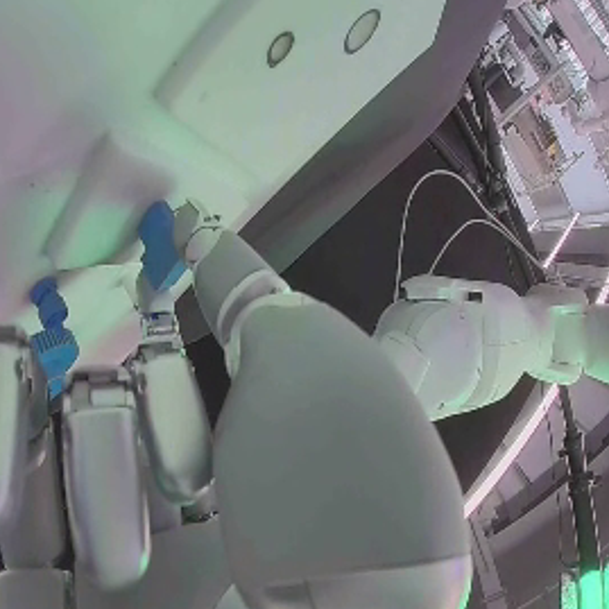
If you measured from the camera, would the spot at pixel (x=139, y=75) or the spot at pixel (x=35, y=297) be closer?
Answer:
spot at pixel (x=139, y=75)
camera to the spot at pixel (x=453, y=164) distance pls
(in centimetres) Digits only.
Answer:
62.4
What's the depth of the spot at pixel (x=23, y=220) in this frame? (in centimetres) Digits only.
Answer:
7.0
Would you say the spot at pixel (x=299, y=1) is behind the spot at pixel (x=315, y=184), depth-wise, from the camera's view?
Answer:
no
